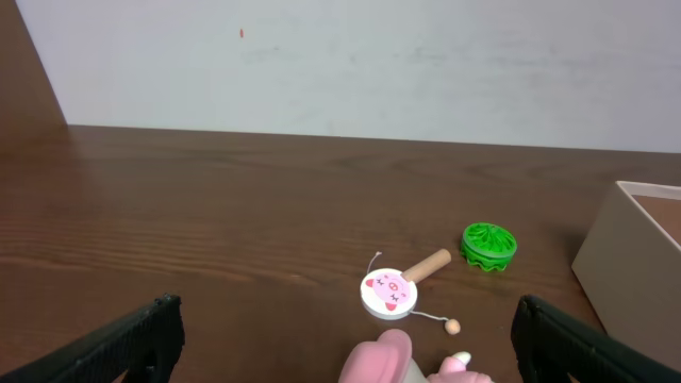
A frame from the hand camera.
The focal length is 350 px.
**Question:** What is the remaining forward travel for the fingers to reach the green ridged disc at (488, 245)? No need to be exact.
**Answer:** Estimated 212 mm.

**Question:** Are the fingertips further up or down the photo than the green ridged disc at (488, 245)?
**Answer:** In the photo, the fingertips appear further down.

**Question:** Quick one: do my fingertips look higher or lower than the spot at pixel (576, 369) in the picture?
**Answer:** In the picture, the fingertips appear higher than the spot at pixel (576, 369).

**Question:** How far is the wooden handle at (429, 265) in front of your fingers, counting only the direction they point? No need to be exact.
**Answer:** The wooden handle at (429, 265) is 195 mm ahead.

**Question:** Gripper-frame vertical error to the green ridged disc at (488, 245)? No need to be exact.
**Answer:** The gripper should go 124 mm down.

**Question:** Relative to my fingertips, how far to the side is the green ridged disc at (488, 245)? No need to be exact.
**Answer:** Best guess: 143 mm to the right.

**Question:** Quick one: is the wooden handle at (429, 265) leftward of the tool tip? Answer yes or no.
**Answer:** no

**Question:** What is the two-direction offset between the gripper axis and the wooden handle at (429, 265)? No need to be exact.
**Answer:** Move 81 mm to the right and 135 mm down.

